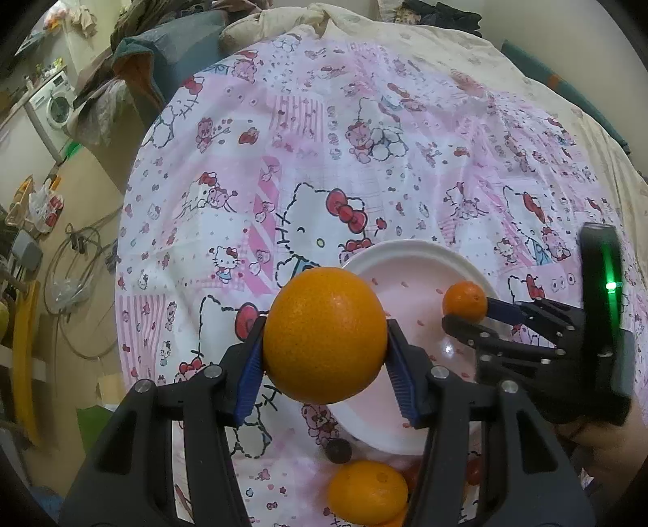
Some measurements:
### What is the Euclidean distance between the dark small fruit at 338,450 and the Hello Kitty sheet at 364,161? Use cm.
Roughly 31.8 centimeters in a straight line.

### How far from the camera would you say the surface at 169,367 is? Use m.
0.170 meters, roughly.

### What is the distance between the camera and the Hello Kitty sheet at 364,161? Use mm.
I'd say 304 millimeters.

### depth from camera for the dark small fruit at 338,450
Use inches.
Maybe 6.2 inches.

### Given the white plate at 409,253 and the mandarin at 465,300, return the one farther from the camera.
I'd go with the white plate.

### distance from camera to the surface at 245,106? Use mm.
The camera is 298 millimeters from the surface at 245,106.

